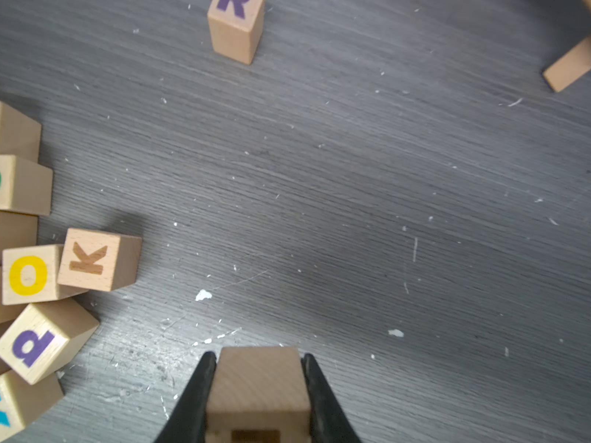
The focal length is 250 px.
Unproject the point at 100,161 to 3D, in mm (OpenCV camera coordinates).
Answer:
(-133, -38, 157)

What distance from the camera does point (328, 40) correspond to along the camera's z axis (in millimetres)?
187

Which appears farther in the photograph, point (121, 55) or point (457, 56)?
point (457, 56)

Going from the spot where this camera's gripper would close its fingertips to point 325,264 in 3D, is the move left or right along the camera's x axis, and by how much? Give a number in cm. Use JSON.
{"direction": "right", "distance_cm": 2.9}

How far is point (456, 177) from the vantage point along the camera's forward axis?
0.629 feet

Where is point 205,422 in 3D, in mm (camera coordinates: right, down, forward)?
(-24, 51, 65)

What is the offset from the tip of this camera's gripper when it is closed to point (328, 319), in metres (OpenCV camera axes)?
(0.030, 0.011, 0.076)

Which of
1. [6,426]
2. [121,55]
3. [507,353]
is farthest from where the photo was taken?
[507,353]

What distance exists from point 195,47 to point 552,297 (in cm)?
30.2

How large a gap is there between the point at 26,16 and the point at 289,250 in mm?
242

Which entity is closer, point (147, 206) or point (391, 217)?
point (147, 206)

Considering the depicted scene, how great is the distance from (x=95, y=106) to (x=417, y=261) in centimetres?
24.6

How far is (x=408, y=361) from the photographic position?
176mm

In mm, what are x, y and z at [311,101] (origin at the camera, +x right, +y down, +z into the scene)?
(11, -80, 181)

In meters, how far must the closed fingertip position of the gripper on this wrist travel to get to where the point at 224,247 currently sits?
0.087

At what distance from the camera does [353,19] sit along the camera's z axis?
0.191 m

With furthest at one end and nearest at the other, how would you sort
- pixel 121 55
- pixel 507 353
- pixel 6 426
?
pixel 507 353 > pixel 121 55 > pixel 6 426

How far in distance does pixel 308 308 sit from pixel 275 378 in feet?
0.315

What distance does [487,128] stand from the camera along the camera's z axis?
198mm

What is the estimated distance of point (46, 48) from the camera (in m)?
0.158

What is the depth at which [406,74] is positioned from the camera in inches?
7.61

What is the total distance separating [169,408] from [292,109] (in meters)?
0.204

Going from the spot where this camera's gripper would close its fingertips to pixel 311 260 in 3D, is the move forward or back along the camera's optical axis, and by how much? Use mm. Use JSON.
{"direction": "forward", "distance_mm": 77}

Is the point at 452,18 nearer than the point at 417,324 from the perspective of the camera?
No

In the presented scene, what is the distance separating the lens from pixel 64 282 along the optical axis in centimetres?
12.2

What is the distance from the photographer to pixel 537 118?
0.204 m

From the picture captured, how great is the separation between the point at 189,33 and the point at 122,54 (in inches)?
1.97
